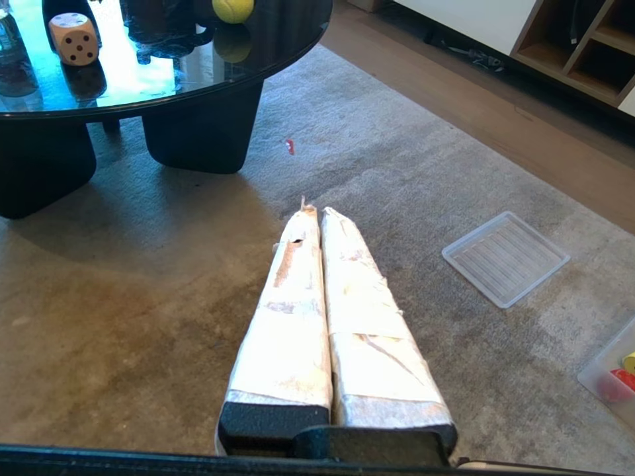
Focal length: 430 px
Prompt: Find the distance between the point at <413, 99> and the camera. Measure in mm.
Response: It's roughly 1496 millimetres from the lens.

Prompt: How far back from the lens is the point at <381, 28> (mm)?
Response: Its depth is about 1879 millimetres.

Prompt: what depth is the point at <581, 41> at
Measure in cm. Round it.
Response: 137 centimetres, roughly.

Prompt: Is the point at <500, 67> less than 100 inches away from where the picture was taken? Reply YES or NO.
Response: YES.

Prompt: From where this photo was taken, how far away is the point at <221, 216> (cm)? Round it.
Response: Its depth is about 99 centimetres.

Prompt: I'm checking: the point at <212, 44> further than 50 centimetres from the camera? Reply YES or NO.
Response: YES.

